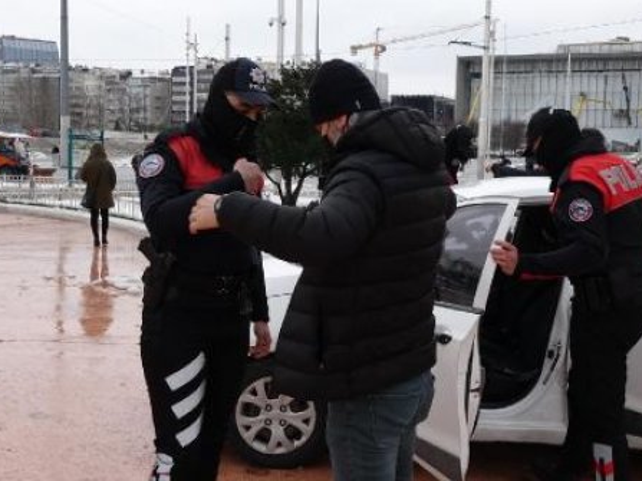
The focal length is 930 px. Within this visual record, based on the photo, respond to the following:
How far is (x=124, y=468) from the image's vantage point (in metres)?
4.73

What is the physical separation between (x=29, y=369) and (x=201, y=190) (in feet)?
13.7

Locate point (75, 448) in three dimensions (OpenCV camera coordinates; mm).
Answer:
(-1304, 1107, 4991)

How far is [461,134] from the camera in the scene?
6.82 metres

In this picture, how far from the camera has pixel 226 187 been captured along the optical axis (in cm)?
298

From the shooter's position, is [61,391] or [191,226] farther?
[61,391]

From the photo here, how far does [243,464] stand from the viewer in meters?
4.75

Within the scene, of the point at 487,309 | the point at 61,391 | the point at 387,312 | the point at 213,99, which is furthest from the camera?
the point at 61,391

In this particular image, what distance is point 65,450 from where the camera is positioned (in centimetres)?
496

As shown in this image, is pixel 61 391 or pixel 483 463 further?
pixel 61 391

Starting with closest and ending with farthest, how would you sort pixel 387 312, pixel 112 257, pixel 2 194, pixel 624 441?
pixel 387 312 → pixel 624 441 → pixel 112 257 → pixel 2 194

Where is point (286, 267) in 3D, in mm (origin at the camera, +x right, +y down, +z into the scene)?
(-188, 149, 5094)

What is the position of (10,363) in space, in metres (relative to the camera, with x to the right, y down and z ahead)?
(-2.25, 0.90, 6.84)

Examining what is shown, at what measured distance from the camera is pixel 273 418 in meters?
4.65

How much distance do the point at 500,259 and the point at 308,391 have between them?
63.8 inches

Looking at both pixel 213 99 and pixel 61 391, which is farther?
pixel 61 391

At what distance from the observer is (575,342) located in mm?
4031

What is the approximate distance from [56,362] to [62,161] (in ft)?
87.4

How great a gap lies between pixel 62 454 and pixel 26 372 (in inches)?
72.3

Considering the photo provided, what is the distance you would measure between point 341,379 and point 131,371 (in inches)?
179

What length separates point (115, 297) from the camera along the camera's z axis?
1007 cm

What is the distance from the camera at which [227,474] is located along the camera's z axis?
4.61 m

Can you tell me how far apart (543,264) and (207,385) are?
146 cm
